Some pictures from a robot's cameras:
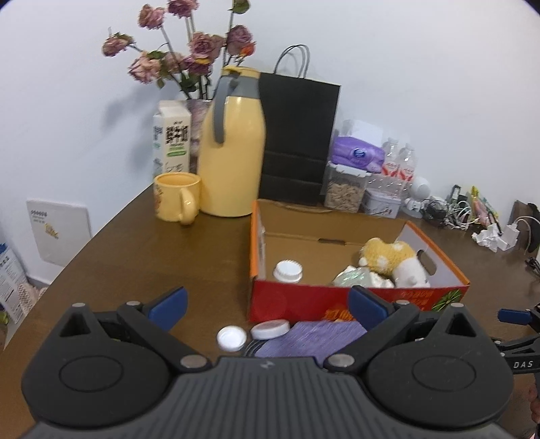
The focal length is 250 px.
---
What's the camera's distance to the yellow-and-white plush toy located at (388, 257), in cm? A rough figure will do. The yellow-and-white plush toy located at (388, 257) sits about 38 cm away.
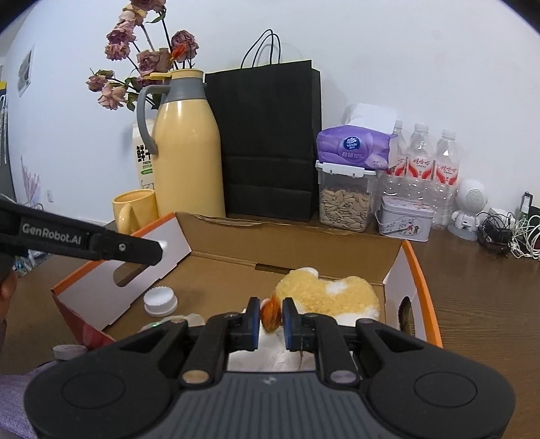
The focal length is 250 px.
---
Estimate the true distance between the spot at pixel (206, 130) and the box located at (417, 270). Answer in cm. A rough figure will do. About 39 cm, straight-line.
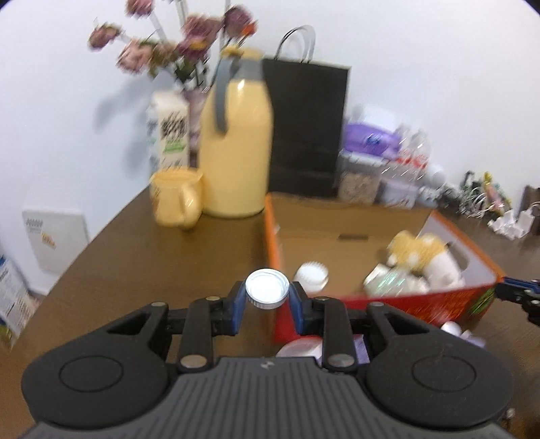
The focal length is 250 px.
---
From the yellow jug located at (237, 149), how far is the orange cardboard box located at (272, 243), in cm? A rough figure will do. Looks like 22 cm.
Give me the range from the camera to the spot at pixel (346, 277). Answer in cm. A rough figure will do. 34 cm, roughly.
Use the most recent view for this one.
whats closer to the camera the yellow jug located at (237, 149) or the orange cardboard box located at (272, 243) The orange cardboard box is in front.
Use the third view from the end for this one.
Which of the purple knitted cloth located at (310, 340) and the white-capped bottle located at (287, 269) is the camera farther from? The white-capped bottle, it's more distant.
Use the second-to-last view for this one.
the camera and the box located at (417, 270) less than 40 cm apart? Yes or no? yes
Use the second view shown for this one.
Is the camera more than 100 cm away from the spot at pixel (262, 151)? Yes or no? no
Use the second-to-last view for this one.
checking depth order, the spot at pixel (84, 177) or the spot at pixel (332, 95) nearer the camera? It's the spot at pixel (332, 95).
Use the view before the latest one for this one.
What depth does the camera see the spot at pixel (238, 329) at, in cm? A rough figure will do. It's about 9 cm away.
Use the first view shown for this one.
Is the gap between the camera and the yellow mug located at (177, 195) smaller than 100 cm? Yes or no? yes
